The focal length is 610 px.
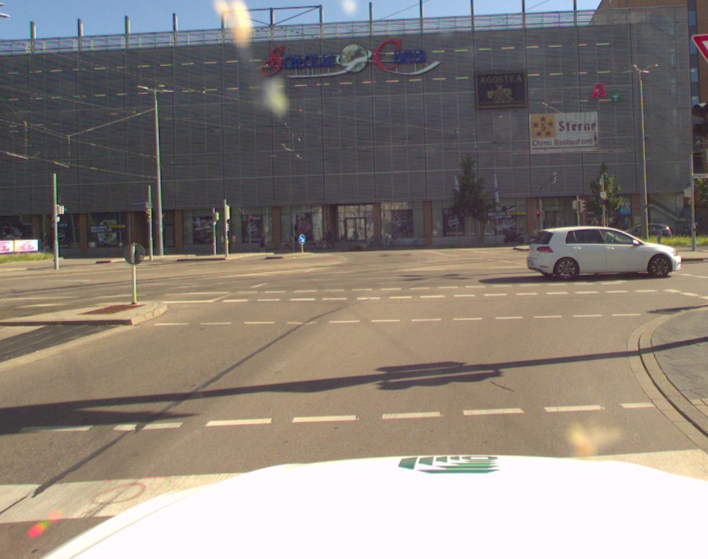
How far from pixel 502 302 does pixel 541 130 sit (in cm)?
5206

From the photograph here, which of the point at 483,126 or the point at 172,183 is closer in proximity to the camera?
the point at 483,126

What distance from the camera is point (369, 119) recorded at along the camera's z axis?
6236 cm

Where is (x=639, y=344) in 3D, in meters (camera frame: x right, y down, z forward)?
(3.67, 0.83, 7.44)

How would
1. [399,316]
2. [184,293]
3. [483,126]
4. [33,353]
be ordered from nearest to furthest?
[33,353]
[399,316]
[184,293]
[483,126]

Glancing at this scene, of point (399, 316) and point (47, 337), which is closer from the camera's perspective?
point (47, 337)

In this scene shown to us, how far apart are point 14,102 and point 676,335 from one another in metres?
77.4

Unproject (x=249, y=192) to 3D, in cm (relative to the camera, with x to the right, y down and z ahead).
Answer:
(-1059, -923, 6571)

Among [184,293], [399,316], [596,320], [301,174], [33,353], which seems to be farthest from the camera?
[301,174]

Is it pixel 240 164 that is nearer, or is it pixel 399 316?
pixel 399 316

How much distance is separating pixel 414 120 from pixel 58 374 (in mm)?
57891

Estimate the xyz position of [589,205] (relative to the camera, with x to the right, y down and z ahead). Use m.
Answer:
(20.94, -6.40, 50.99)

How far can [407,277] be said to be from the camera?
17.6m

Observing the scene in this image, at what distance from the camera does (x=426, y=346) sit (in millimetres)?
7852

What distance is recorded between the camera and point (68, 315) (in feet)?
36.5

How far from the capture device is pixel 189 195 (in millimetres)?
66867

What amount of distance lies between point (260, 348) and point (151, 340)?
180 cm

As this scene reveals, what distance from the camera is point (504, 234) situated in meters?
61.2

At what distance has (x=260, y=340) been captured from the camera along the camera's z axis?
8765mm

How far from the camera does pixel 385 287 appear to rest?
15.1m

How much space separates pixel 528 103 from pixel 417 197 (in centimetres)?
1481

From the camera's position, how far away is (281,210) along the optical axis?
65.7 m

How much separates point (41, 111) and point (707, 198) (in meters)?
68.2
